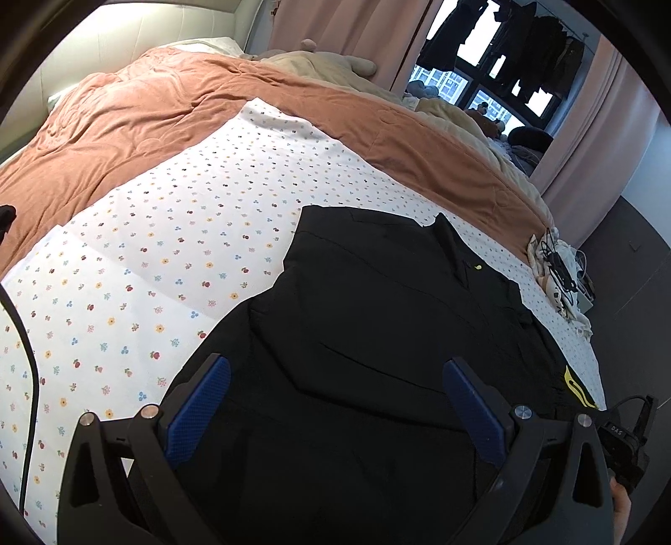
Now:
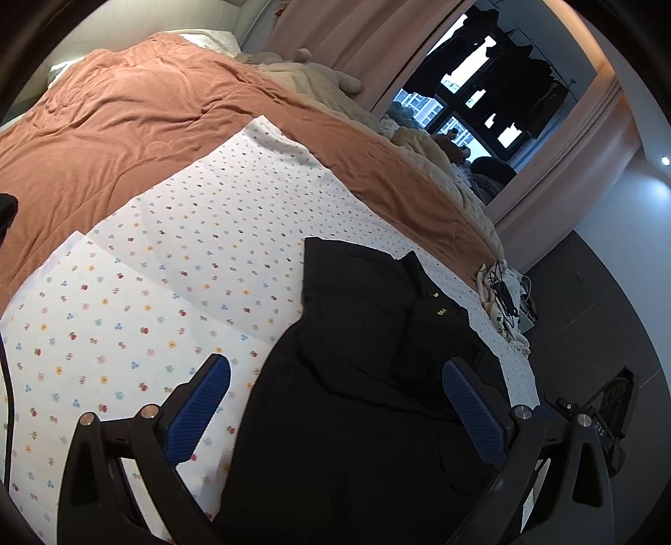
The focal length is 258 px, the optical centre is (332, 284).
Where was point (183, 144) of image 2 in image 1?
[174, 137]
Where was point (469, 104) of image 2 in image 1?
[492, 74]
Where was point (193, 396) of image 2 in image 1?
on the gripper
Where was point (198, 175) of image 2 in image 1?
[185, 160]
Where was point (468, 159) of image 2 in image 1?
[504, 133]
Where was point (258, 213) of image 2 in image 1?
[246, 187]
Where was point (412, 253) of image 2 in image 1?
[441, 216]
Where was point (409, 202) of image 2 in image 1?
[437, 167]
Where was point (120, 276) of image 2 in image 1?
[83, 258]
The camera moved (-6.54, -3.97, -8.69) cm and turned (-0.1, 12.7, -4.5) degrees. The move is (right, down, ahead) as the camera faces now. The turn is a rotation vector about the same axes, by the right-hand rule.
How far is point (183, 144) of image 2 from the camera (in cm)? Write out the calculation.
Match in image 1: (174, 137)
Lens distortion: too large to triangulate
Depth: about 37.3 cm
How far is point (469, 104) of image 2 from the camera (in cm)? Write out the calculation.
Match in image 1: (492, 74)
Lens distortion: too large to triangulate
Depth: about 160.0 cm
